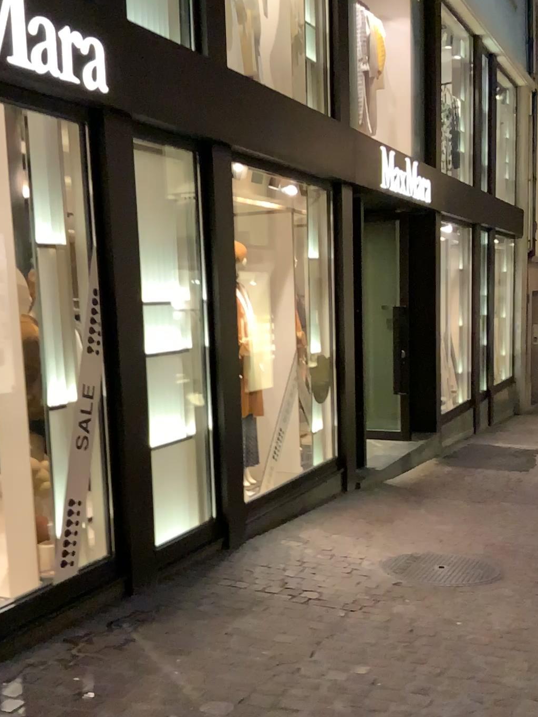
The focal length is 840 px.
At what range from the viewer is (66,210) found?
4.37 metres

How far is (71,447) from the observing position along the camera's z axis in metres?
4.18

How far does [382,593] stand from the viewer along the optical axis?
4372mm

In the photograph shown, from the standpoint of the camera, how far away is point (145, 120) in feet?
14.2

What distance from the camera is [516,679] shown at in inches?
127

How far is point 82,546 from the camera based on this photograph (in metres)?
4.12

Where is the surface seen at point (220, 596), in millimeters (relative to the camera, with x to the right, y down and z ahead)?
(-252, 1246, 4328)

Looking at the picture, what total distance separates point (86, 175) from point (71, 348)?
0.87 metres

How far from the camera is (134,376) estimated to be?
4.42m

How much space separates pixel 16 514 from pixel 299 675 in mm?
1948

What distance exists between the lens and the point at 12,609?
3.70 meters

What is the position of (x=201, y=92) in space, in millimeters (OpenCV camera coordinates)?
(-372, -1465, 4738)

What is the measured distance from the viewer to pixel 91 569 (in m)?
4.15

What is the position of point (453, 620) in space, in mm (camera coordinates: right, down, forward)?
(884, 1257, 3924)
